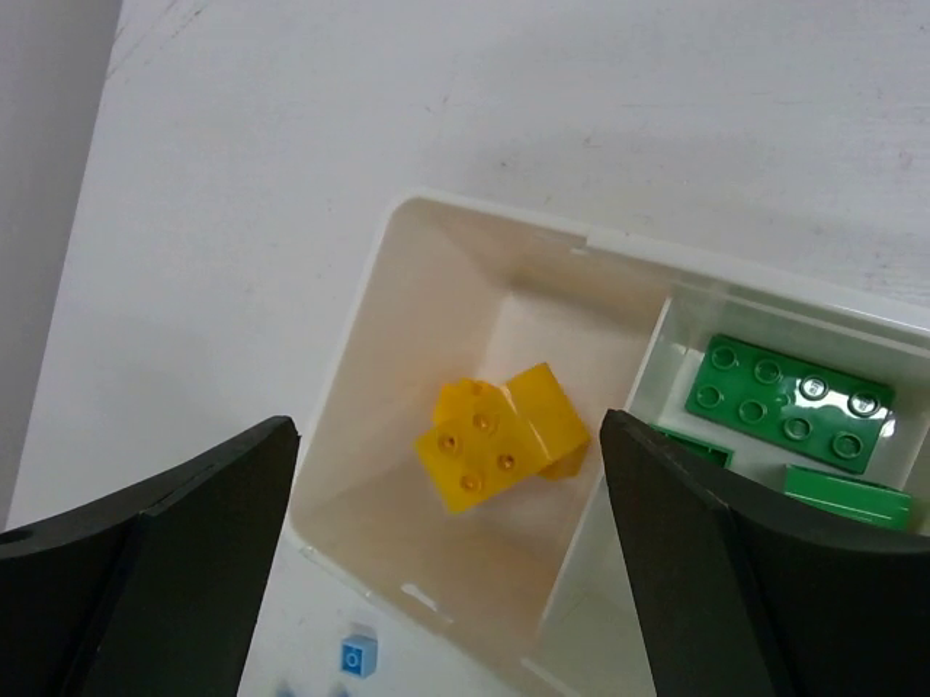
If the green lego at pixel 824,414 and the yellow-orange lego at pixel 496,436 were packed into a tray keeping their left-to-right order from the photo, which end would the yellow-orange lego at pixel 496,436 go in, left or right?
Left
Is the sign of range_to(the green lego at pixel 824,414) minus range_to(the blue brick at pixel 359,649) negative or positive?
Negative
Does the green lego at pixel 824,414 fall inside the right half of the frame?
Yes
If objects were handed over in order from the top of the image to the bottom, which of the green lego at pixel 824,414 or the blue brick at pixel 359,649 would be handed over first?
The green lego
